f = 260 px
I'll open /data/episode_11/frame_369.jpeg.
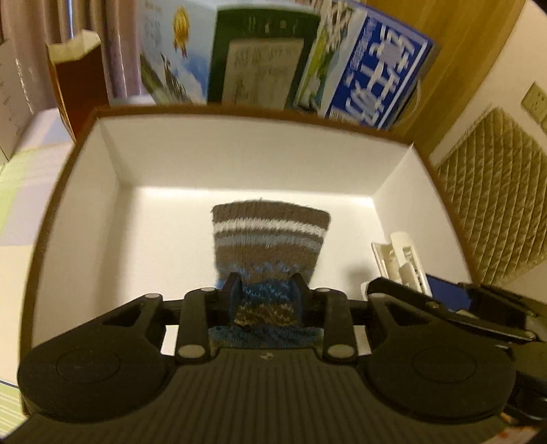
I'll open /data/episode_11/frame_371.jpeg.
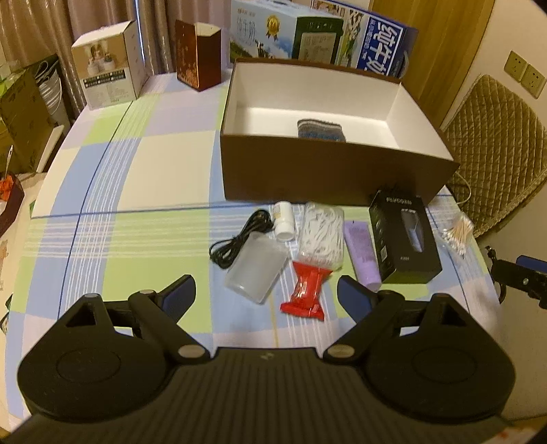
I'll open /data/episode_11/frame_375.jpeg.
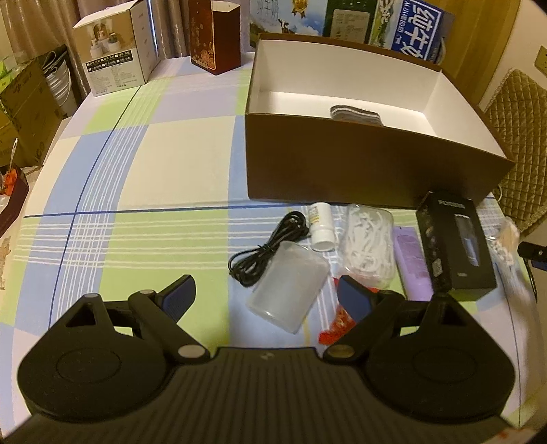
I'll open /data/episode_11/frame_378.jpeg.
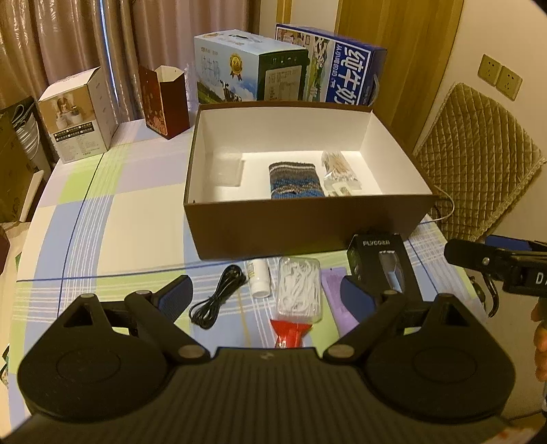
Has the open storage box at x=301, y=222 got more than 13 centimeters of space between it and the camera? yes
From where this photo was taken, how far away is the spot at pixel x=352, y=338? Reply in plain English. 7 centimeters from the camera.
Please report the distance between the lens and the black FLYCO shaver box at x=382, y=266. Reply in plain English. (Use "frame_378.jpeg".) The black FLYCO shaver box at x=382, y=266 sits about 31 centimeters away.
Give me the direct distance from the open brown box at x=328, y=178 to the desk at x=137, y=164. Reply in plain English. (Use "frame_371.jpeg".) I'd say 31 centimeters.
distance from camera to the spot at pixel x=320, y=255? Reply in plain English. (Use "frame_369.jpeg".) Its depth is about 28 centimeters.
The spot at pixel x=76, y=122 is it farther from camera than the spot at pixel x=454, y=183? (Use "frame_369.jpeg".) no
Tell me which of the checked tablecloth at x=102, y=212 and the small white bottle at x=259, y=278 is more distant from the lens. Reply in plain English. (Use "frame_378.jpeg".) The checked tablecloth.
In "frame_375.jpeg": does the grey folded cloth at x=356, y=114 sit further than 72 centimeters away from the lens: no
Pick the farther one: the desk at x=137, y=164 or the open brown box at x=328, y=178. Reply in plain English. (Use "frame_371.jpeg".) The desk is further.
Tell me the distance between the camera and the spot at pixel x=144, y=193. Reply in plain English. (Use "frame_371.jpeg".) Around 36 centimeters.
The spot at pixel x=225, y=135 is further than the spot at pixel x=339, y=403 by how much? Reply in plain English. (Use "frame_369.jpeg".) Around 19 centimeters, I think.
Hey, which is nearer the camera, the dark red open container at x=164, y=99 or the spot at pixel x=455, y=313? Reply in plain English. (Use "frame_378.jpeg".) Looks like the spot at pixel x=455, y=313.
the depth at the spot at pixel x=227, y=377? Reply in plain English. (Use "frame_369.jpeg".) The spot at pixel x=227, y=377 sits about 5 centimeters away.
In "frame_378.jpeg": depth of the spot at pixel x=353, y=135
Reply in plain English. It's about 50 centimeters away.
